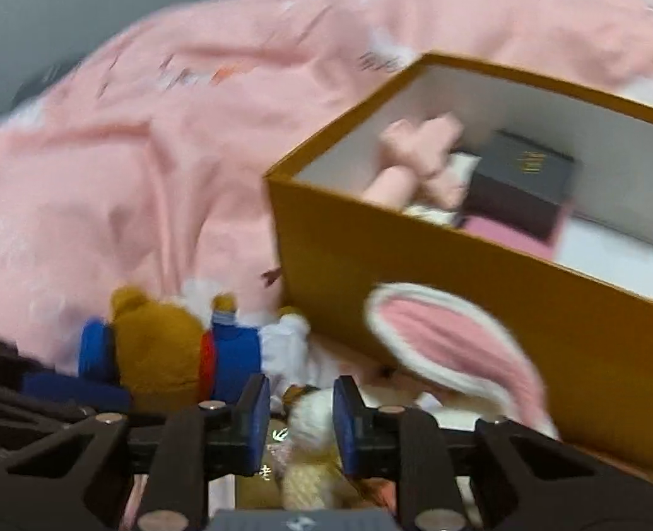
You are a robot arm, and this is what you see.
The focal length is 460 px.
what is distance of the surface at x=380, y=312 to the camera about 17 cm
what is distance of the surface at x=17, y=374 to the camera about 18 cm
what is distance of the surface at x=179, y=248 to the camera about 30 cm
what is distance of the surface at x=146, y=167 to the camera about 32 cm
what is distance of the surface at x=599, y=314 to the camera about 17 cm
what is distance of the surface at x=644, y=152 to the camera about 30 cm
